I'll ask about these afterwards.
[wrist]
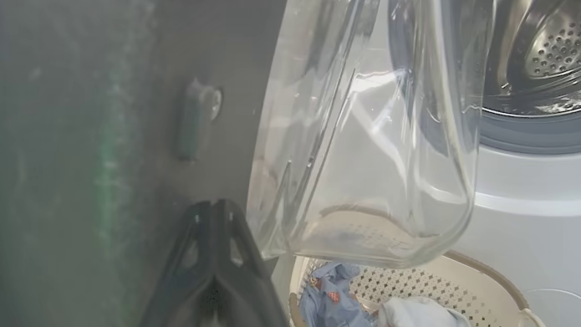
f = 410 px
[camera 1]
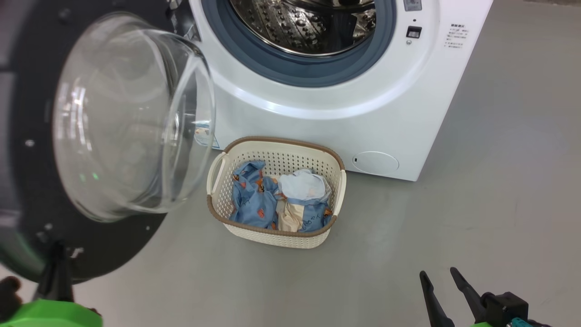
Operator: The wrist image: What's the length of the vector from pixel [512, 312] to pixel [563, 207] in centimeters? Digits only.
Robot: 14.4
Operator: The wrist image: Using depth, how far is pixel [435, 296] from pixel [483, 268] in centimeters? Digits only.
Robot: 8.0
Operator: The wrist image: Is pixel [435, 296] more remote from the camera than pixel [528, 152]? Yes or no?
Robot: Yes.
